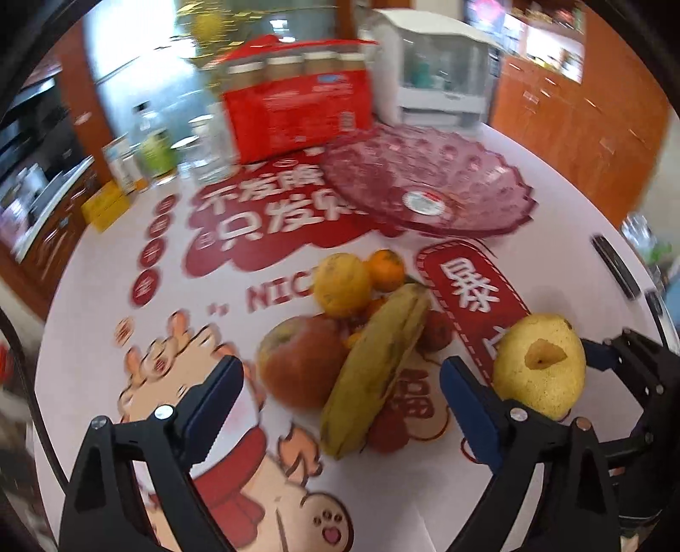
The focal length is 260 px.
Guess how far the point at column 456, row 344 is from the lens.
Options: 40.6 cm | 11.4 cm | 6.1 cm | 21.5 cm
21.5 cm
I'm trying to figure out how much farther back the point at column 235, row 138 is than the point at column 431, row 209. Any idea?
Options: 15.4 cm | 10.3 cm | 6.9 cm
6.9 cm
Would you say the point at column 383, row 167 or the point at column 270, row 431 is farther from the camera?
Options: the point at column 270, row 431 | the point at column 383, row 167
the point at column 383, row 167
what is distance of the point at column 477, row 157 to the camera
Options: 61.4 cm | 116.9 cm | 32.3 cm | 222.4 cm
32.3 cm
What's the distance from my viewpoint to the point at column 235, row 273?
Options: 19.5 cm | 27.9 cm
27.9 cm
